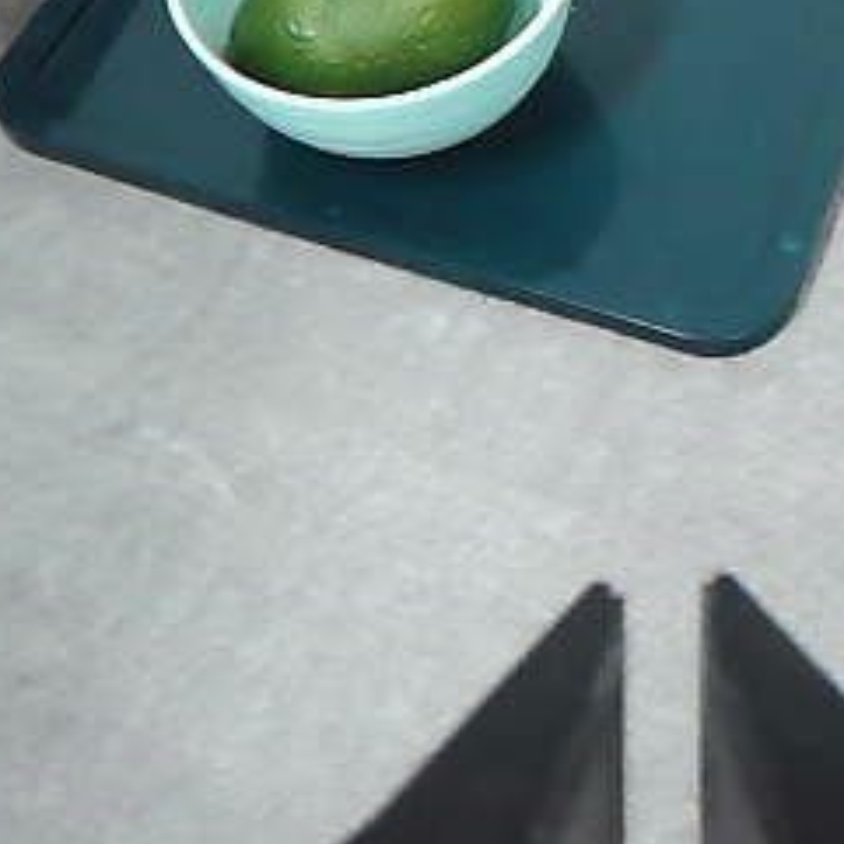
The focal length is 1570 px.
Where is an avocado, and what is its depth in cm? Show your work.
Pixel: (365, 12)
Opposite edges: (239, 10), (513, 10)
Span in pixels = 513 - 239 = 274 px
True span: about 7.9 cm
Depth = focal length * true span / span in pixels = 1570 * 7.9 / 274 = 45.3 cm
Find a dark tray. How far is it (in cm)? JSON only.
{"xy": [653, 190], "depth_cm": 47.4}
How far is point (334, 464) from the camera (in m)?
0.43
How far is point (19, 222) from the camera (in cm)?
48.3
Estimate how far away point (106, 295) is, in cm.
46.6
